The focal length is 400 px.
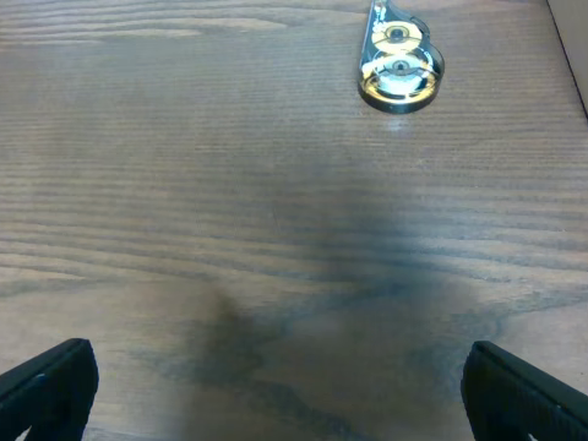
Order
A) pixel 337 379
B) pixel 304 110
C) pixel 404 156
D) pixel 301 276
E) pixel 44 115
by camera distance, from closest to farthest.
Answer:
pixel 337 379, pixel 301 276, pixel 404 156, pixel 304 110, pixel 44 115

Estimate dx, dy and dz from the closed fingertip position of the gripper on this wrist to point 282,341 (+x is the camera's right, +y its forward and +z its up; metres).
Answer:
(0.000, 0.078, -0.019)

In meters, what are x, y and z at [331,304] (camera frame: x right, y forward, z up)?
(0.016, 0.179, -0.038)

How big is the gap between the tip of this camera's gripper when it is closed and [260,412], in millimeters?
80

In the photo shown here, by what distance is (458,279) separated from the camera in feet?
0.59

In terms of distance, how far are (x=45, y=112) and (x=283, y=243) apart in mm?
189

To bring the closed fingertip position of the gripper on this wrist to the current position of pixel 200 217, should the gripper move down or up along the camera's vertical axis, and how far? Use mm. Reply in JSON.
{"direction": "up", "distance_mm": 35}

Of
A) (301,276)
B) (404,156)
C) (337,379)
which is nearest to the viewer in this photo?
(337,379)

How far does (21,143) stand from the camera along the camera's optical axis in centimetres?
24.3

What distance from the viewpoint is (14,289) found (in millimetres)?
197

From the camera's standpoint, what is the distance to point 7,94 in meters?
0.27

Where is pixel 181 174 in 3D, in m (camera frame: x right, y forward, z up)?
(-0.063, 0.219, 0.026)

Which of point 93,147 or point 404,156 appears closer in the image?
point 404,156

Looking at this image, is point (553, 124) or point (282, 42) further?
point (282, 42)

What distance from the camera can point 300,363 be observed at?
0.17m

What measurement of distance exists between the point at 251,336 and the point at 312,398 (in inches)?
1.44

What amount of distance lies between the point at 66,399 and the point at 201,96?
20.0 centimetres

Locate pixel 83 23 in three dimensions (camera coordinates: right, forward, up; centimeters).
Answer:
(-16.1, 29.4, 15.0)

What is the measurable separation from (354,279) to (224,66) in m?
0.16

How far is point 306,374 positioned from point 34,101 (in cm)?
25.1

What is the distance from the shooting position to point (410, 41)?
231 millimetres

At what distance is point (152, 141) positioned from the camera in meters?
0.23

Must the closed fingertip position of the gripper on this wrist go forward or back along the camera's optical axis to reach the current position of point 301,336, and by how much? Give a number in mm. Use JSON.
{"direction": "forward", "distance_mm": 79}

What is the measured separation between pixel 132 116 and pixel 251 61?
83 millimetres

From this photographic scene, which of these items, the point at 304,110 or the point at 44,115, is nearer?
the point at 304,110

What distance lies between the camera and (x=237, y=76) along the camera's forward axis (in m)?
0.25

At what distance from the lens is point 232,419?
16.1 cm
